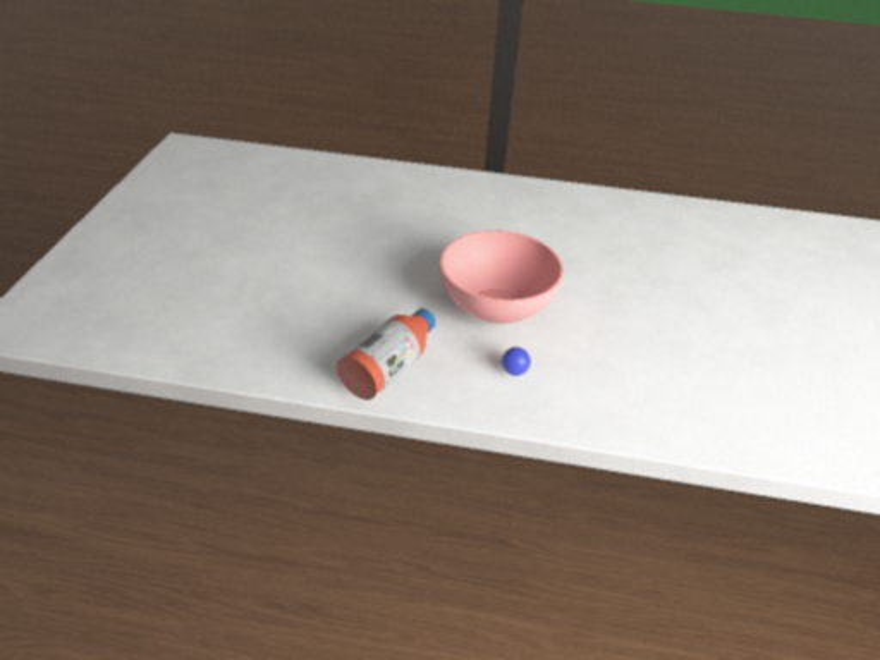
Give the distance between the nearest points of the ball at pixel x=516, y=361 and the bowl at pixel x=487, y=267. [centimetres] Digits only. 3.9
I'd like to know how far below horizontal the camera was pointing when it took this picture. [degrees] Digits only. 40
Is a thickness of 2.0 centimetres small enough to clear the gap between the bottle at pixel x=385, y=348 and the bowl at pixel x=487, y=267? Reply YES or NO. YES.
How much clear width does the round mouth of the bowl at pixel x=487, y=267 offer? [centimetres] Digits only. 14.7
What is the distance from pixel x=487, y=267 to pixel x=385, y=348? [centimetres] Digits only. 23.9
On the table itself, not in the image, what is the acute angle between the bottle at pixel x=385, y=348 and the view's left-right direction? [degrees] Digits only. 55
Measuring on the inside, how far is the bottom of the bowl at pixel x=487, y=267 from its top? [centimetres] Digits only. 6.6
